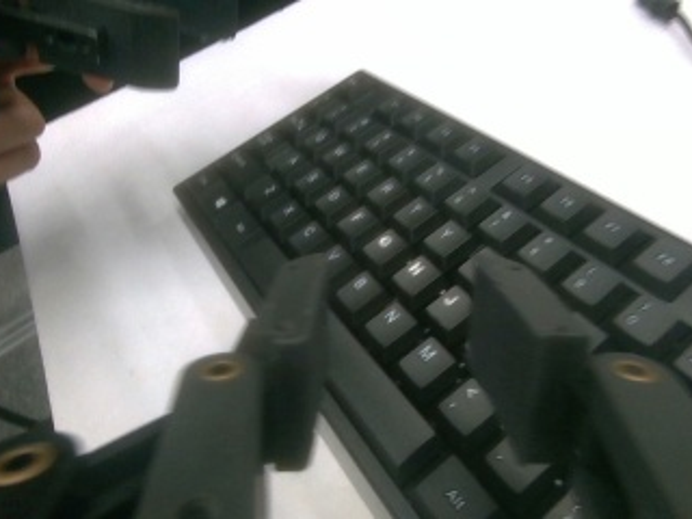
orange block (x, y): Not found
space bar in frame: True
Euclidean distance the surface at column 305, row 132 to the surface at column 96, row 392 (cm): 15.0
